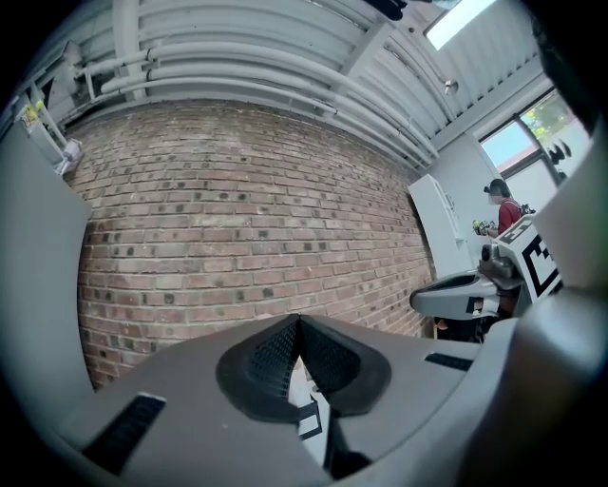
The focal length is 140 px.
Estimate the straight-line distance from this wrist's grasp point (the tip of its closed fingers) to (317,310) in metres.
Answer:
0.528

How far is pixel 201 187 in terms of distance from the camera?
534 mm

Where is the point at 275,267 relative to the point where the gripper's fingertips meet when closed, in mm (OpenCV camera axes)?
(-115, 46, 458)

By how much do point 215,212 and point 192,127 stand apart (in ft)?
2.123

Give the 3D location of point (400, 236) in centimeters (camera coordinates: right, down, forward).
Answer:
(78.4, -5.5, 101.8)

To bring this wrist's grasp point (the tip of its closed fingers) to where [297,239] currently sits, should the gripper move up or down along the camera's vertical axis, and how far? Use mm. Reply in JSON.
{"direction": "up", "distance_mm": 72}

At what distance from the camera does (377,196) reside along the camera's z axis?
3.442 feet

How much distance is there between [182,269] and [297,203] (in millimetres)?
579

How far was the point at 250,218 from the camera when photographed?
1.922 feet

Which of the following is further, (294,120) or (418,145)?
(418,145)

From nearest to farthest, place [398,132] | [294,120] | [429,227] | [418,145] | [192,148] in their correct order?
[192,148]
[294,120]
[429,227]
[398,132]
[418,145]

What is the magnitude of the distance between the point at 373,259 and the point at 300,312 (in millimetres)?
541

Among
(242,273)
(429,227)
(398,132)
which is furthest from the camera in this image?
(398,132)

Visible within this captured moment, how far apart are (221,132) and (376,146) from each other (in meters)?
1.721

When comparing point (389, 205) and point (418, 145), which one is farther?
point (418, 145)

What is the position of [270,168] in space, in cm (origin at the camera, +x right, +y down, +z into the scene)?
(-17.3, -39.9, 70.8)

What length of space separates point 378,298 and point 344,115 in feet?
5.174

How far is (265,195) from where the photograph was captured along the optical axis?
64.8 cm

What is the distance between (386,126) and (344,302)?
176.2 cm

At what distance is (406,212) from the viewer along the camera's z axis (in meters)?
1.201

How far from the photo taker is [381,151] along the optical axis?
1491 mm

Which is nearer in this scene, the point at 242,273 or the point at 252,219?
the point at 242,273

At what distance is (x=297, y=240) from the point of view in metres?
0.645

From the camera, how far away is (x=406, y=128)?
120.4cm

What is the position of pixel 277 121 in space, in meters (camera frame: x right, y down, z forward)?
(-0.186, -0.924, 0.883)

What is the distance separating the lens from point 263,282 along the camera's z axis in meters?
0.530

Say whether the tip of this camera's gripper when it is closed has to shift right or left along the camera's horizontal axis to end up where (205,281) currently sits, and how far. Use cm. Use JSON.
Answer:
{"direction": "left", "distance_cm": 35.5}
